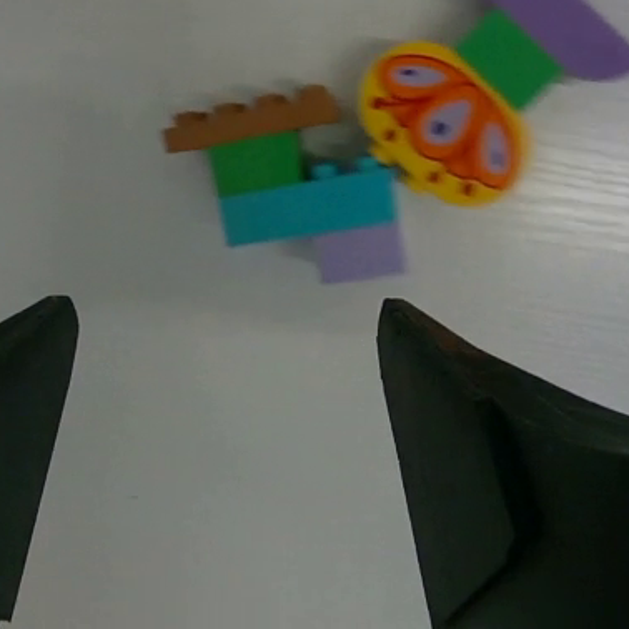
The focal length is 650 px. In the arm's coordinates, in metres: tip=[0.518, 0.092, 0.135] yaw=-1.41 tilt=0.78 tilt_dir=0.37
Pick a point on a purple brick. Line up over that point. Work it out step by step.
Purple brick: pixel (365, 253)
Spot straight below the gripper: (298, 241)
Offset right in the image ≈ 0.028 m
Offset up in the image ≈ 0.000 m
Image right, in the arm's axes = (cos(yaw), sin(yaw)) = (cos(-1.41), sin(-1.41)) = (0.160, -0.987)
Image up, in the arm's axes = (-sin(yaw), cos(yaw)) = (0.987, 0.160)
Move = offset right × image right + offset up × image up = 0.028 × (0.160, -0.987) + 0.000 × (0.987, 0.160) = (0.004, -0.028) m
Goal = tip + move = (0.518, 0.092) + (0.004, -0.028) = (0.522, 0.064) m
Distance to move = √(0.004² + (-0.028)²) = 0.028 m
Already lined up (within 0.02 m)? 0.028 ≥ 0.02, so no
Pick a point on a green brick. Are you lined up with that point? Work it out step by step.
Green brick: pixel (498, 47)
Spot straight below the gripper: (298, 241)
Offset right in the image ≈ 0.071 m
Offset up in the image ≈ 0.070 m
Image right, in the arm's axes = (cos(yaw), sin(yaw)) = (cos(-1.41), sin(-1.41)) = (0.160, -0.987)
Image up, in the arm's axes = (-sin(yaw), cos(yaw)) = (0.987, 0.160)
Move = offset right × image right + offset up × image up = 0.071 × (0.160, -0.987) + 0.070 × (0.987, 0.160) = (0.080, -0.059) m
Goal = tip + move = (0.518, 0.092) + (0.080, -0.059) = (0.598, 0.033) m
Distance to move = √(0.080² + (-0.059)²) = 0.099 m
Lined up (within 0.02 m)? 0.099 ≥ 0.02, so no
